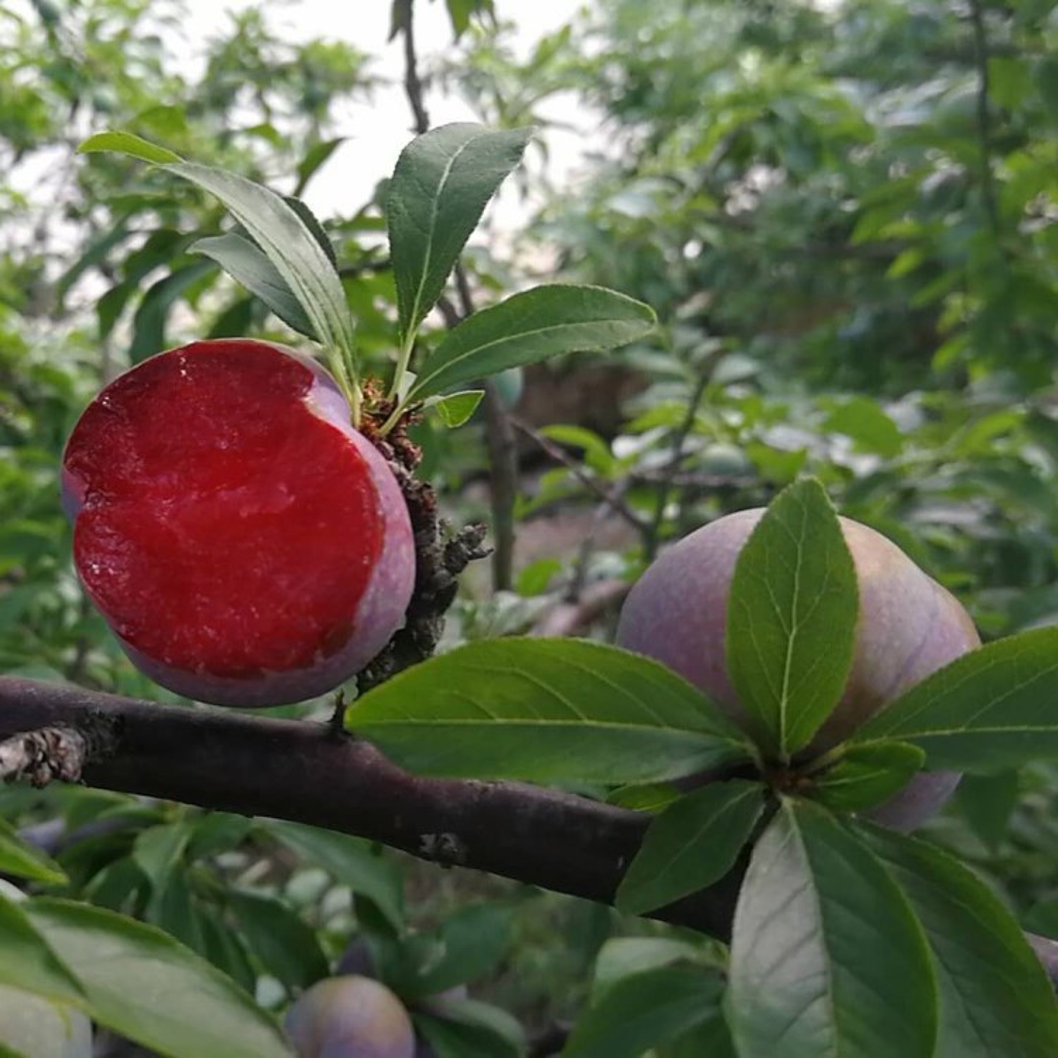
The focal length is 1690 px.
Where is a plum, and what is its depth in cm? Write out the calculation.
Position in the image: (237, 525)
Endpoints: (138, 364), (339, 683)
Size in pixels = sqrt((339 - 138)^2 + (683 - 364)^2) = 377 px
True size: about 5.8 cm
Distance = focal length * true size / size in pixels = 1690 * 5.8 / 377 = 26.0 cm
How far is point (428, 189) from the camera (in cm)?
28.1
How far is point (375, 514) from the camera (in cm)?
25.1
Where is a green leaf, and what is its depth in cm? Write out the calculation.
Position in the image: (546, 715)
Endpoints: (351, 707), (741, 732)
Size in pixels = sqrt((741 - 351)^2 + (732 - 707)^2) = 391 px
True size: about 5.6 cm
Distance = focal length * true size / size in pixels = 1690 * 5.6 / 391 = 24.2 cm
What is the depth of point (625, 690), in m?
0.25
